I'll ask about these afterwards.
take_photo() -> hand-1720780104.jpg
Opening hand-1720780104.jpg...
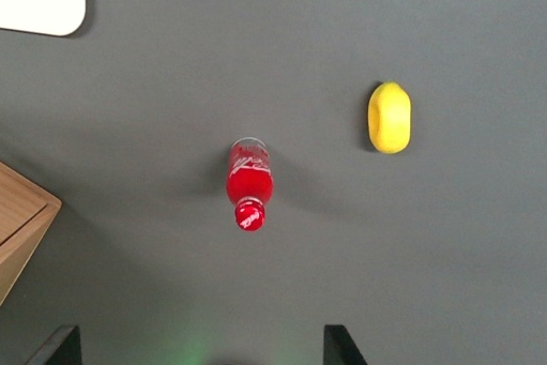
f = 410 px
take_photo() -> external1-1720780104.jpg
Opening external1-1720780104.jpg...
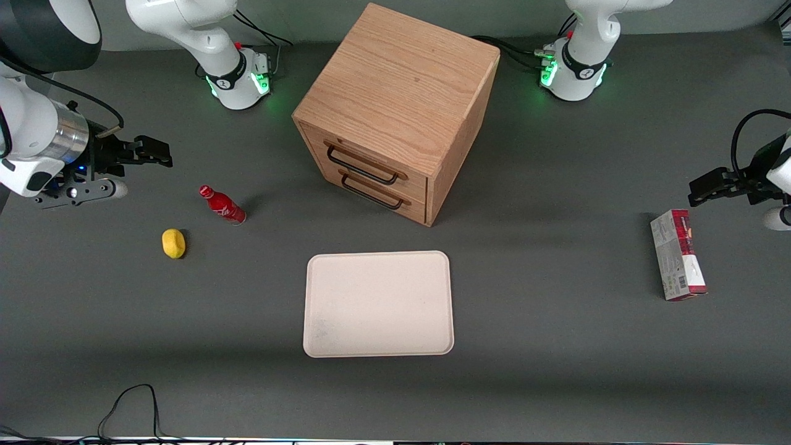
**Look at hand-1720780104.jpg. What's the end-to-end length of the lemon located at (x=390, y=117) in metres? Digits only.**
0.084

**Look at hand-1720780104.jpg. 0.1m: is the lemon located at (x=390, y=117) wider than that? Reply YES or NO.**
NO

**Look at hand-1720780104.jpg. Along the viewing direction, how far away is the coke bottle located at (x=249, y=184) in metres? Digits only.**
0.420

